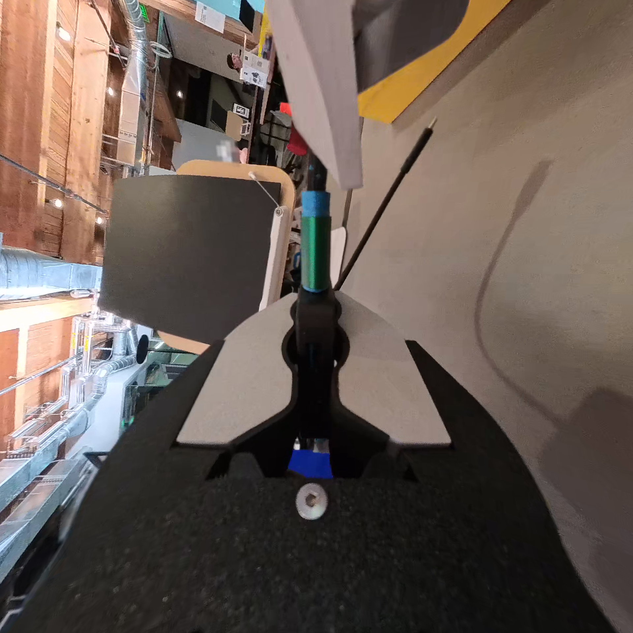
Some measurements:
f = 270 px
Operator: What is the true 3D distance from the point at column 123, row 138 to the small black switch seen at column 316, row 328, in inches? Round it. Number only.
Robot: 241
Operator: Depth estimate for the point at column 222, row 385, please. Answer in inches. Round it. Number only.
Robot: 3
Operator: How far off is the small black switch seen at column 316, row 328 from whoever took this picture, in inches? Round it. Number only.
Robot: 4
